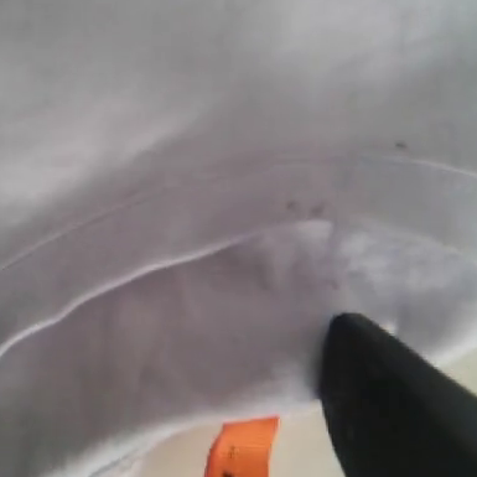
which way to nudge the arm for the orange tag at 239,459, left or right Right.
